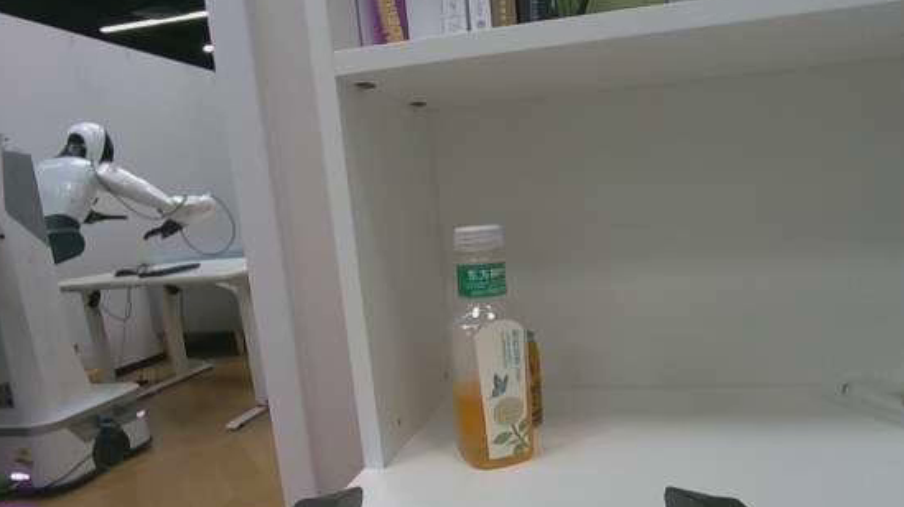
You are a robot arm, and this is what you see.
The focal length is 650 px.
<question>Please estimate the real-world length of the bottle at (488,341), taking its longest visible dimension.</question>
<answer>0.203 m</answer>
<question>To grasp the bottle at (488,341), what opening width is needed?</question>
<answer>0.062 m</answer>
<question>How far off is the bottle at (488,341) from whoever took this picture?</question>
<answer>0.529 m</answer>
